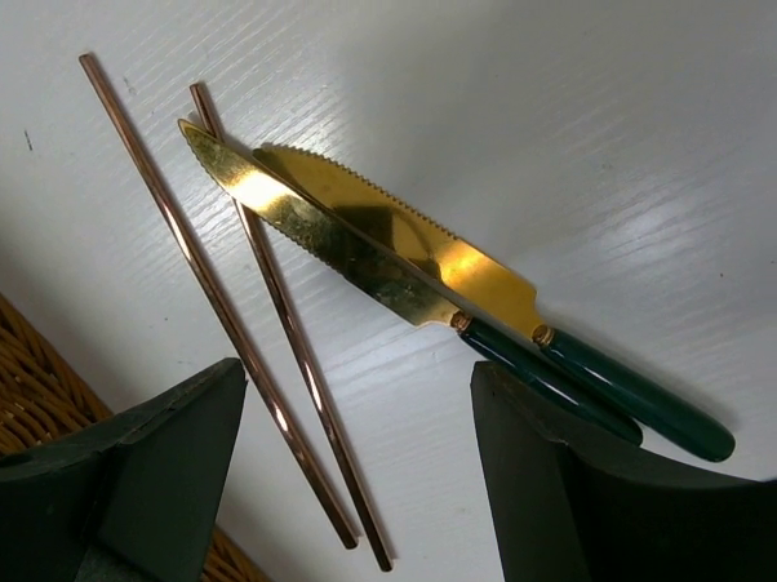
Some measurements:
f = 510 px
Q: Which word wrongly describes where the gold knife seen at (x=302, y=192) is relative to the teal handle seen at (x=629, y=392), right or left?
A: right
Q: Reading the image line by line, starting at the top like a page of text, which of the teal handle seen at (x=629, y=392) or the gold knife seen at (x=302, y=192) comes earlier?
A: the gold knife
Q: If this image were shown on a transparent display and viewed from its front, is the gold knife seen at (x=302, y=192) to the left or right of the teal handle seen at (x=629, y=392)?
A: left
